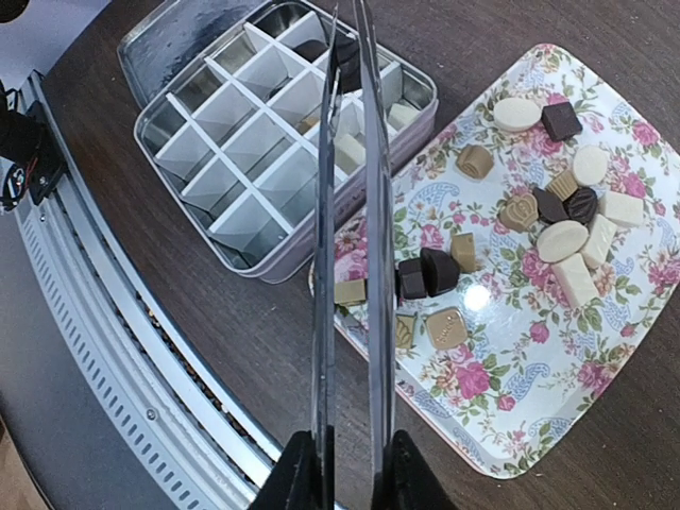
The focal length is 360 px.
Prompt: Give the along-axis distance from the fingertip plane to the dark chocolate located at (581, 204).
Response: roughly 150 millimetres

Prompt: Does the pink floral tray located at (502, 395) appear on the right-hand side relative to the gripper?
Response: yes

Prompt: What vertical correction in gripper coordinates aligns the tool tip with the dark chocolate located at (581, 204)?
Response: up 31 millimetres

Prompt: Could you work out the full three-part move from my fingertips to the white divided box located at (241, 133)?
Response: left 76 millimetres, up 68 millimetres and forward 191 millimetres

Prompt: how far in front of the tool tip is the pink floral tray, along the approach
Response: roughly 100 millimetres

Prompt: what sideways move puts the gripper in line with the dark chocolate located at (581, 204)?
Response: right 165 millimetres

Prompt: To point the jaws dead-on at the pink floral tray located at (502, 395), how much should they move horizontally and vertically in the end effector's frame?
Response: right 106 millimetres and down 92 millimetres

